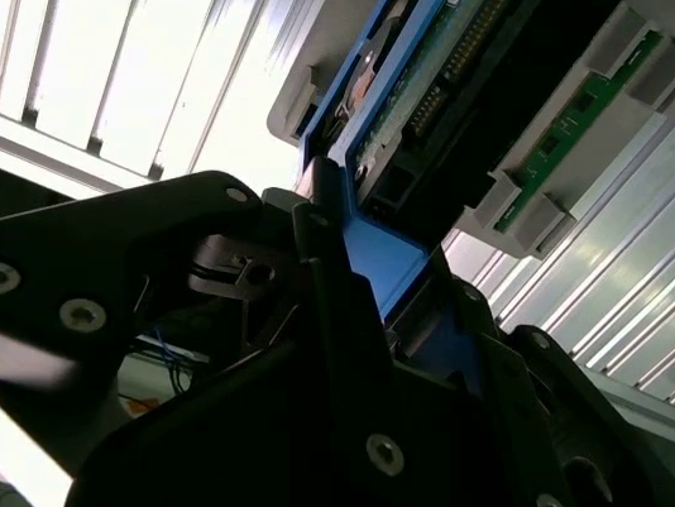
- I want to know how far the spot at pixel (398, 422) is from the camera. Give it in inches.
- 2.8 inches
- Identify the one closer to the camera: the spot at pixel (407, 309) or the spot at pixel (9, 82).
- The spot at pixel (407, 309)
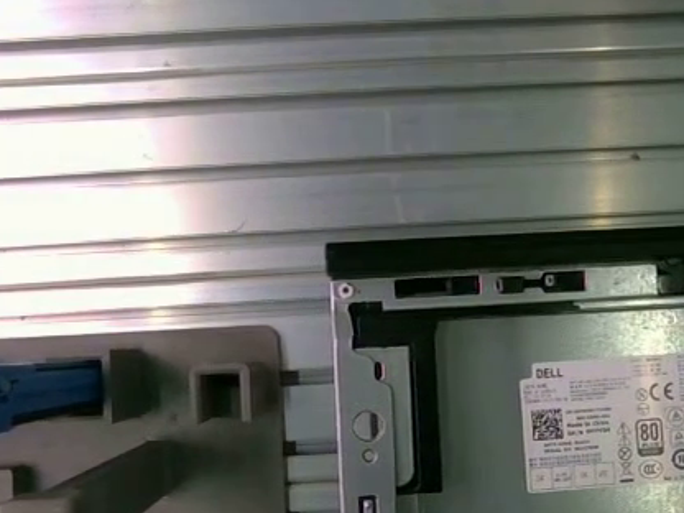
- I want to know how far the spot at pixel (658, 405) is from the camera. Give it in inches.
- 8.1 inches
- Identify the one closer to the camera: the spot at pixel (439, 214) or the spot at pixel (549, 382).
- The spot at pixel (549, 382)
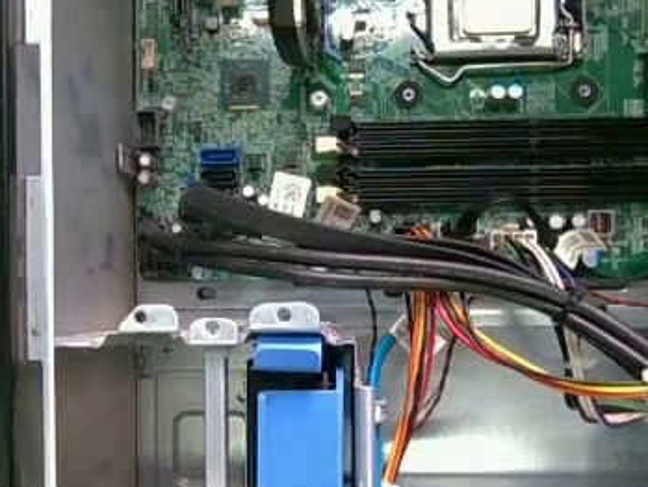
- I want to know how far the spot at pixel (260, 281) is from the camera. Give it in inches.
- 13.2 inches
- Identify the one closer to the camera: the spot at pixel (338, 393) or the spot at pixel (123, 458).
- The spot at pixel (338, 393)
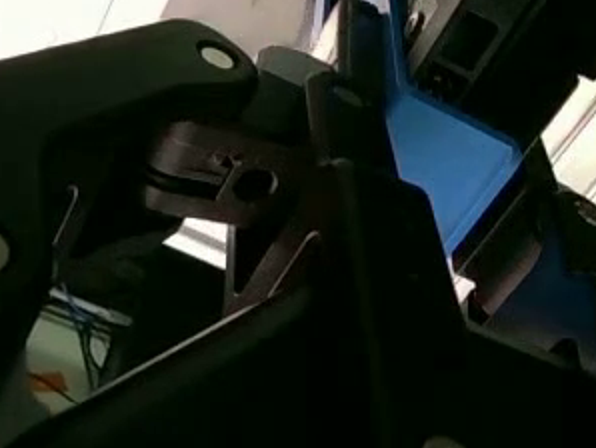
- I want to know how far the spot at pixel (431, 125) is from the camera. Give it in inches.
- 5.1 inches
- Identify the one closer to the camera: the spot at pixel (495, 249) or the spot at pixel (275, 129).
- The spot at pixel (275, 129)
